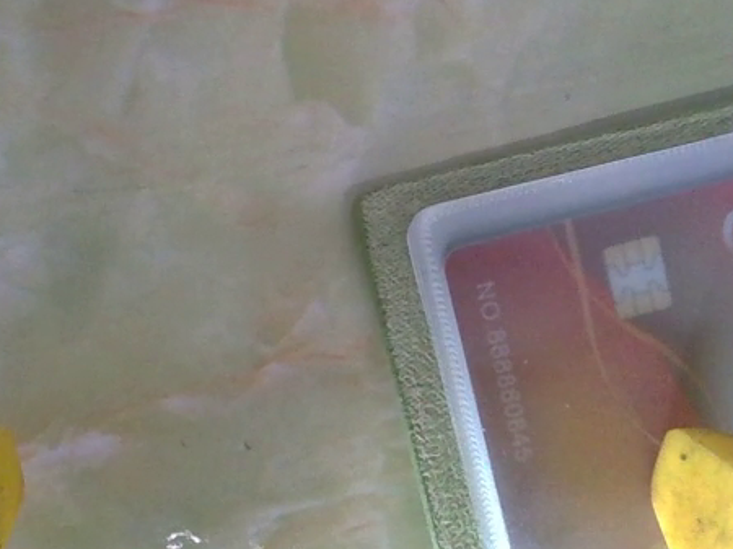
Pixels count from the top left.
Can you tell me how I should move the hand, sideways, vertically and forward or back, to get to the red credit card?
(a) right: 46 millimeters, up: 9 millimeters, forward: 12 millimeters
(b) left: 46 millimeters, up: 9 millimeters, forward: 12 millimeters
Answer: (a) right: 46 millimeters, up: 9 millimeters, forward: 12 millimeters
